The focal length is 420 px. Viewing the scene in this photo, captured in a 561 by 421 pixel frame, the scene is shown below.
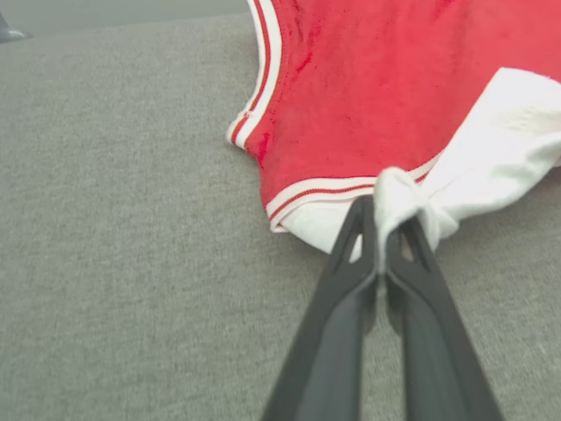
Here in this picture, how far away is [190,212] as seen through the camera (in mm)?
219

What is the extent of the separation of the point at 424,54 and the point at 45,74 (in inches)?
10.34

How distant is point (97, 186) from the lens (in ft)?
0.78

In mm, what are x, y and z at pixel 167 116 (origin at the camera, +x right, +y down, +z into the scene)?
(-66, -57, 265)

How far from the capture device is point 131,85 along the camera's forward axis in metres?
0.29

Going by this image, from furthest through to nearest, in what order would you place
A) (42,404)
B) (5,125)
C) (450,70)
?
1. (5,125)
2. (450,70)
3. (42,404)

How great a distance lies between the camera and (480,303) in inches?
6.72

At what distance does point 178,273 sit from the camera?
200mm

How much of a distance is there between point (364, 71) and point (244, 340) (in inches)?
6.49

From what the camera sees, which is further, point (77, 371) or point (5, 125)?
point (5, 125)

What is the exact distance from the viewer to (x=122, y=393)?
175 millimetres

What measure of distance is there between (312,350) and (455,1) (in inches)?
13.01

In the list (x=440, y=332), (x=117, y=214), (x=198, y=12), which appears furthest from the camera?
(x=198, y=12)

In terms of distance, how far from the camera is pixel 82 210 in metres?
0.23

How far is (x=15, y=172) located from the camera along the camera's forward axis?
254 millimetres

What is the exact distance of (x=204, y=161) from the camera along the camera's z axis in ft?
0.78

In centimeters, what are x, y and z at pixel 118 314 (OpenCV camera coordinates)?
(-6.6, 4.3, 19.4)

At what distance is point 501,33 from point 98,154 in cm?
27.3

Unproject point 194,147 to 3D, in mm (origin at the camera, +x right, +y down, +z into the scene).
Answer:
(-47, -36, 246)

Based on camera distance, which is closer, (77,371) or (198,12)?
(77,371)

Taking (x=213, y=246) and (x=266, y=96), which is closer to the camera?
(x=213, y=246)

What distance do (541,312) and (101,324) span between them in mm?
186

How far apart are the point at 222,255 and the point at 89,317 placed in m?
0.06
